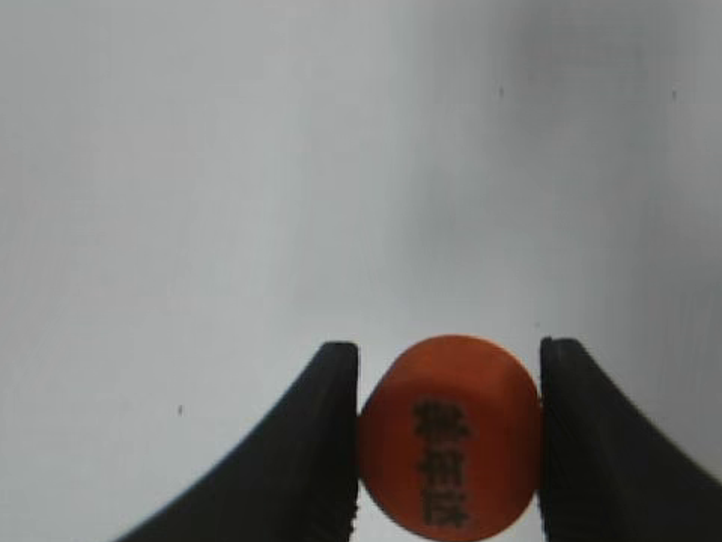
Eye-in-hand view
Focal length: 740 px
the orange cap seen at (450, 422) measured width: 2.7cm.
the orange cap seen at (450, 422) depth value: 10.4cm.
